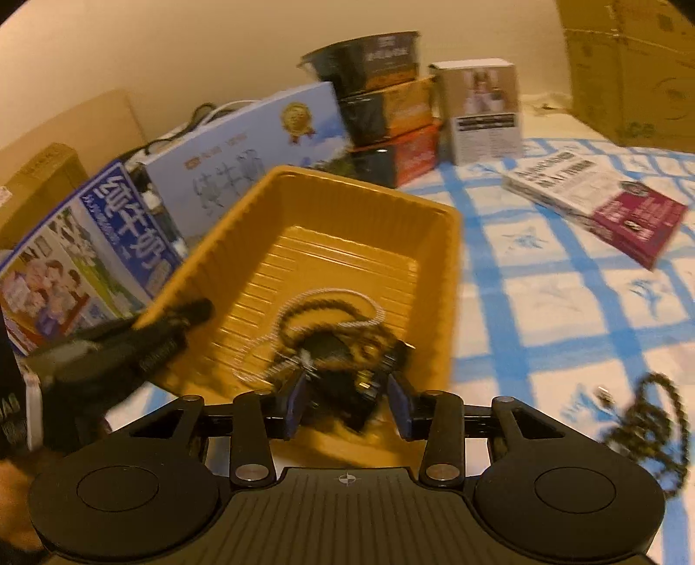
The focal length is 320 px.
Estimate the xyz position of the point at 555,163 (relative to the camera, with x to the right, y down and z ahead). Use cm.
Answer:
(33.9, -22.2, 41.2)

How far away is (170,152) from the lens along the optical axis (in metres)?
0.298

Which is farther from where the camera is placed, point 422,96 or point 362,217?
point 422,96

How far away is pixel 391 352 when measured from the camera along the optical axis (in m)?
0.234

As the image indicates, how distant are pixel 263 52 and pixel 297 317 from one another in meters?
1.087

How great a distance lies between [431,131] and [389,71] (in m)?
0.130

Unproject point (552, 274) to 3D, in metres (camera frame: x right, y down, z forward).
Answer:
(0.211, -0.026, 0.284)

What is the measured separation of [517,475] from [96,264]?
1.465ft

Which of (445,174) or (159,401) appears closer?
(159,401)

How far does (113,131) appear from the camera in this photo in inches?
36.83

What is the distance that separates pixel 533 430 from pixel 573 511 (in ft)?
0.114

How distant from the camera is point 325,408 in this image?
210 millimetres

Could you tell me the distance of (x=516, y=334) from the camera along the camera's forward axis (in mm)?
251

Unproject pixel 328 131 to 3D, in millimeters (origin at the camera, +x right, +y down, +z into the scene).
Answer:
(-25, -239, 417)

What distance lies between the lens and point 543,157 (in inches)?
17.02

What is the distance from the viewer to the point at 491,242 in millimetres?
346

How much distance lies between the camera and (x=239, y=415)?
0.079 metres

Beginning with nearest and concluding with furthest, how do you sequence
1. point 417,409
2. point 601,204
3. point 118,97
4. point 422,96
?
point 417,409 < point 601,204 < point 422,96 < point 118,97

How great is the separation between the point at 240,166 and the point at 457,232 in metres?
0.265

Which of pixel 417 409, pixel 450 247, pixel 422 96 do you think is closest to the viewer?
pixel 417 409

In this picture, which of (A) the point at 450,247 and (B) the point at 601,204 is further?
(B) the point at 601,204

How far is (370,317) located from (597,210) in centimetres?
32.0

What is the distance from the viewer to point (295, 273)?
13.31 inches
